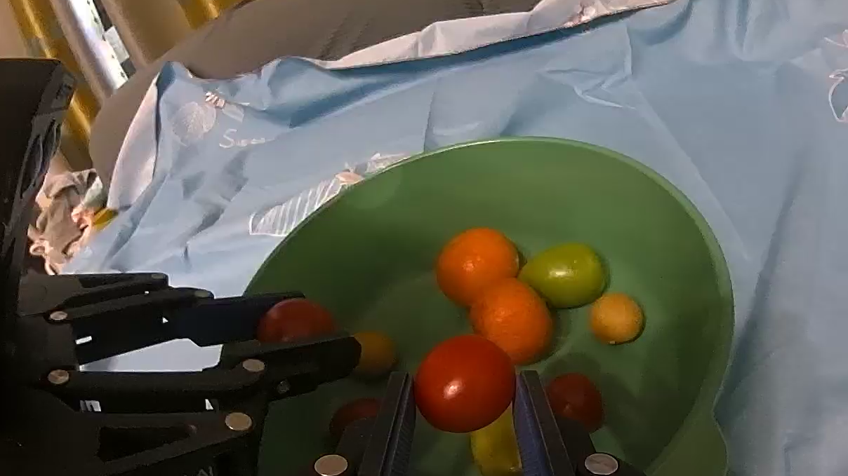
Input: depth of the green ceramic bowl
Measure in m.
Output: 0.242
Input: Looking at the picture, what's the actual width of the bright red tomato at 464,381? Measure in m.
Output: 0.026
Input: Of the two, the blue cloth at 799,94 and the bright red tomato at 464,381, which one is farther back?
Output: blue cloth
